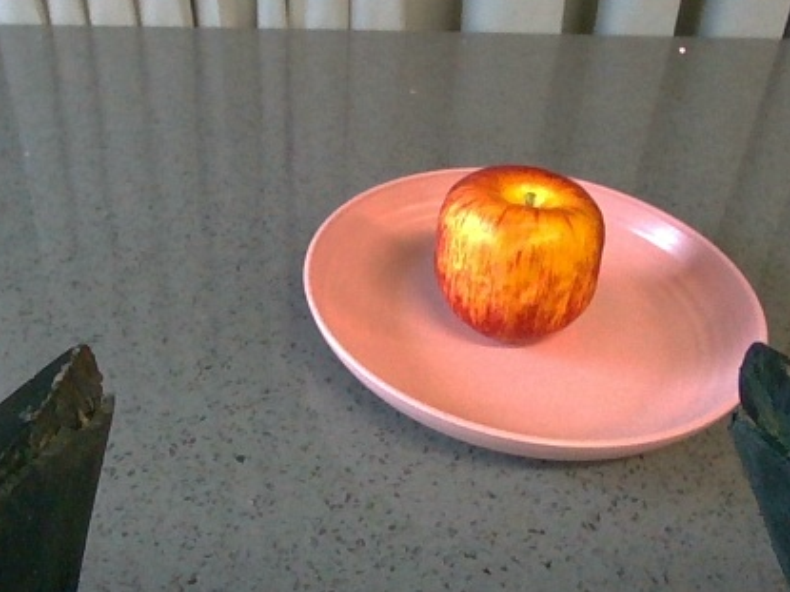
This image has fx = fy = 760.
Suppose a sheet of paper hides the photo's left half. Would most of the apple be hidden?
no

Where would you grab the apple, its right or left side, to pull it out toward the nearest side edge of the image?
right

